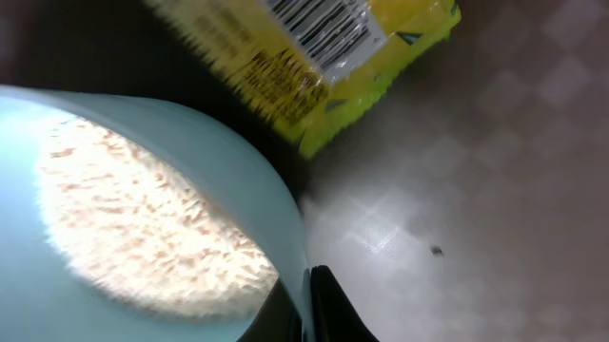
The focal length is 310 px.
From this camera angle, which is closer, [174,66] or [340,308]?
[340,308]

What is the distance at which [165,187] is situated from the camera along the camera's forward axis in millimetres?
107

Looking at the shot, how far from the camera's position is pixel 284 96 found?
7.9 cm

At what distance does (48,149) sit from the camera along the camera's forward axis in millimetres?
102

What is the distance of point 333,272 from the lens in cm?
12.8

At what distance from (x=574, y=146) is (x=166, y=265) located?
14.9 cm

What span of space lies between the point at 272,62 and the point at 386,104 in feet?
0.14

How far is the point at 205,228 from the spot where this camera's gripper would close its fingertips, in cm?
4.1

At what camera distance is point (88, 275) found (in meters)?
0.12

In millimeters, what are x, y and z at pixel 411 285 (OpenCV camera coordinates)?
(44, 48, 128)

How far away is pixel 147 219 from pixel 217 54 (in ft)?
0.23

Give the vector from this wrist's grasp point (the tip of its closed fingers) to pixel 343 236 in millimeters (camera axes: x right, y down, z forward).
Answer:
(15, -9, 25)

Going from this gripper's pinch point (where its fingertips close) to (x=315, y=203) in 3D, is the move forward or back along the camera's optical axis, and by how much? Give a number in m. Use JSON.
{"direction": "forward", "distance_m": 0.020}

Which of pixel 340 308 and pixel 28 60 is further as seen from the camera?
pixel 28 60

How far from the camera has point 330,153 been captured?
107mm

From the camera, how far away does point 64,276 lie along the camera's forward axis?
11.5cm

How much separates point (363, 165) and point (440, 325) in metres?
0.09

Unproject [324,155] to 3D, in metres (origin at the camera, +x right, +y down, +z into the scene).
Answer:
(0.006, -0.006, 0.107)

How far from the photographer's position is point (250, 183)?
87 millimetres

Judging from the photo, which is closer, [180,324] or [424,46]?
[424,46]

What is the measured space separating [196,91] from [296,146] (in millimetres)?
41

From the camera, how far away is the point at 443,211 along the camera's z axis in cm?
11.3

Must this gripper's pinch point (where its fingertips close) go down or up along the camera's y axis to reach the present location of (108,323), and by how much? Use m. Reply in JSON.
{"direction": "down", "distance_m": 0.025}

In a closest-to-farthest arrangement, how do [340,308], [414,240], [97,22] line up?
1. [340,308]
2. [97,22]
3. [414,240]

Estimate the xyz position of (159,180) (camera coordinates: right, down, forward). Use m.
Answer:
(-0.051, 0.003, 0.106)

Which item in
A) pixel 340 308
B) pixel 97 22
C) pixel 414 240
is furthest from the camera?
pixel 414 240

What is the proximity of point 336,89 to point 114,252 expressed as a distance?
0.10 meters
